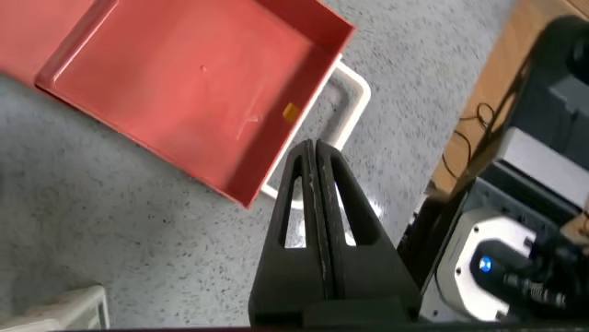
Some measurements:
camera depth of the surface at (130, 245) ... 272 millimetres.
camera-to-handle at (357, 103) distance ... 299 millimetres.
camera range to the surface at (514, 169) ... 400 millimetres.
depth of the surface at (427, 79) ... 357 millimetres.
the surface at (582, 188) camera distance ... 409 millimetres.
the surface at (119, 145) camera distance ... 278 millimetres.
the surface at (98, 94) → the surface at (514, 169) length ... 506 millimetres.
the surface at (365, 111) camera distance ... 336 millimetres.
